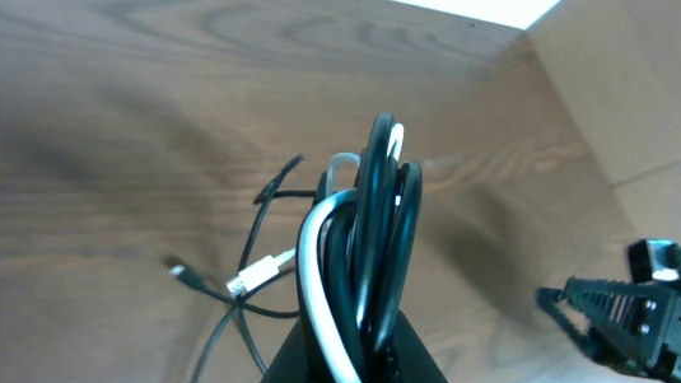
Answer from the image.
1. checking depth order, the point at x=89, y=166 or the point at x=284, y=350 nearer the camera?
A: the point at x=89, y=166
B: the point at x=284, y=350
B
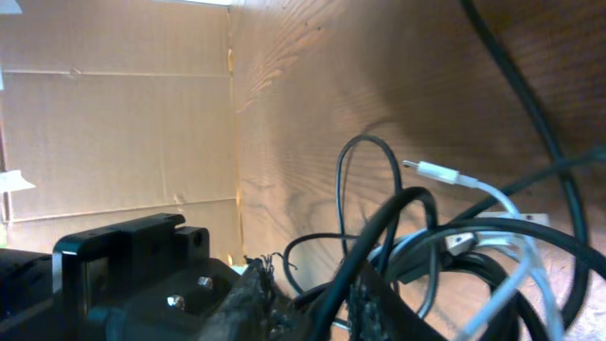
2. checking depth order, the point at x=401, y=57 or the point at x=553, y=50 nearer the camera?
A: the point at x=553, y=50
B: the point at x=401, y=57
A
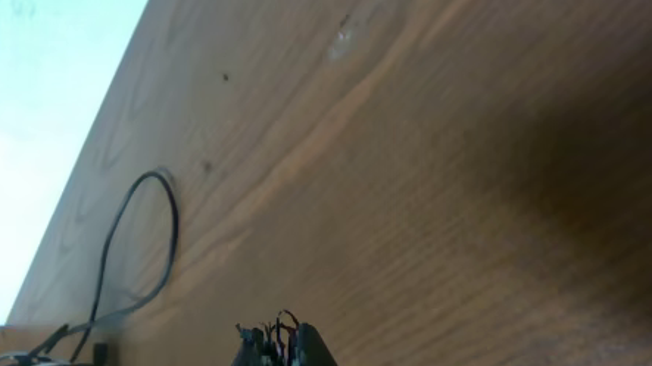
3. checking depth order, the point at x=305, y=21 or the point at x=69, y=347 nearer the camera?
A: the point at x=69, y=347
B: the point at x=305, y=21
B
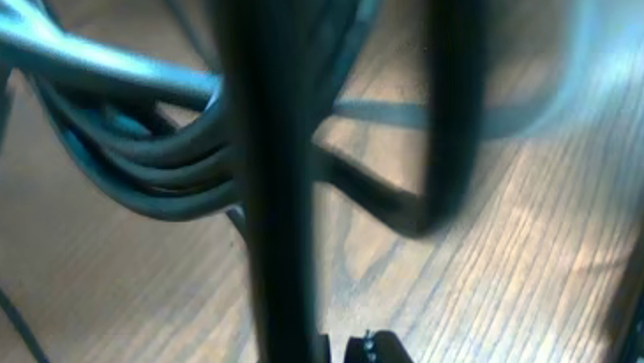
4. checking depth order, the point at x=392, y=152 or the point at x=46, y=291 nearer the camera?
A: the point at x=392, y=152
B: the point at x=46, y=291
B
